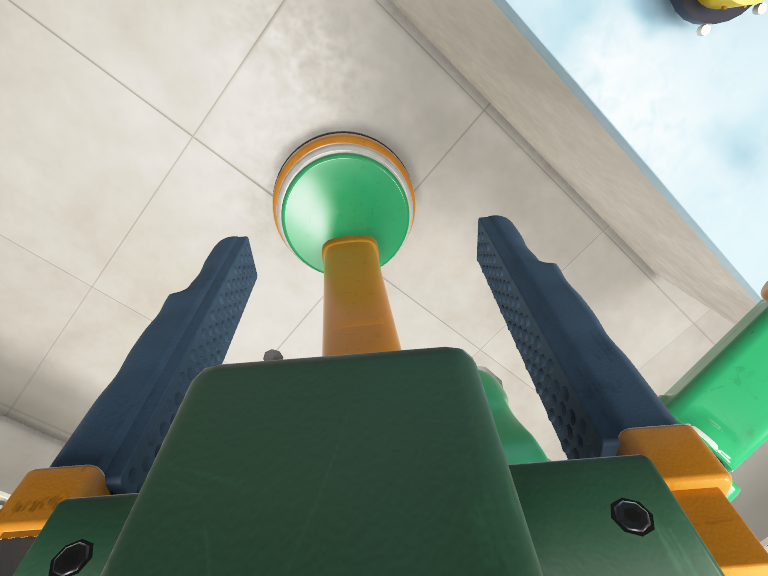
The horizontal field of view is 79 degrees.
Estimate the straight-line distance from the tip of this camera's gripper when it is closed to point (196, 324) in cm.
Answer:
6.9

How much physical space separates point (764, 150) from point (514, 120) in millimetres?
704

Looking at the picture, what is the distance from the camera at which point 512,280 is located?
125mm

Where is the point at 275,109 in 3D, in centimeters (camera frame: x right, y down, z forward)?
(-30.7, -50.6, 131.2)

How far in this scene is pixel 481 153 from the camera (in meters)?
1.43

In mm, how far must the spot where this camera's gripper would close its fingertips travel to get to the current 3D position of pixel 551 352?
86

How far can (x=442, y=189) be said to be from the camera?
4.799ft

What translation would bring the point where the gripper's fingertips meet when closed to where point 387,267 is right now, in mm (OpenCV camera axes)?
(19, -54, 1391)

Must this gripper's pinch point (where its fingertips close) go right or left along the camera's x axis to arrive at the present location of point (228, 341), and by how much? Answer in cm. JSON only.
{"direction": "left", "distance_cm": 3.8}

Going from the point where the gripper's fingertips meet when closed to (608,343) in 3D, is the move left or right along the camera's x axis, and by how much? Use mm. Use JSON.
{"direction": "right", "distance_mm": 55}

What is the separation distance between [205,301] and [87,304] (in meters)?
1.66

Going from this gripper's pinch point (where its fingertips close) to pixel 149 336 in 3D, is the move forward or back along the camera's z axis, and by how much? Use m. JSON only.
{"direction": "back", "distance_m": 0.055}

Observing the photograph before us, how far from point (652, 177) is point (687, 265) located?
61.1cm

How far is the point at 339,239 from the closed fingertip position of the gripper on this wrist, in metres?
1.11

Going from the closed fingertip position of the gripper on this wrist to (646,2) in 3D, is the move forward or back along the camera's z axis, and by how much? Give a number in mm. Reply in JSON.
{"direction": "forward", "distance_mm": 418}

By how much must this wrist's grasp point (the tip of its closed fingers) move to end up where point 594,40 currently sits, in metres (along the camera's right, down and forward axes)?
(0.279, -0.305, 0.430)

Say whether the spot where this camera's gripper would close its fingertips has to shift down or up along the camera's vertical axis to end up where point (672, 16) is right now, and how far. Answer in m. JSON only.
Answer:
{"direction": "up", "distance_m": 0.334}

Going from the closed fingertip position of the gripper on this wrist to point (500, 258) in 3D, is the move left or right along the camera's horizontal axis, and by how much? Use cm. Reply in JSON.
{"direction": "right", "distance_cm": 4.1}

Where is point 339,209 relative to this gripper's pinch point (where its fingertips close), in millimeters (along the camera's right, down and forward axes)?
(-113, -197, 1084)

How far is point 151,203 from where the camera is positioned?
138.8 centimetres
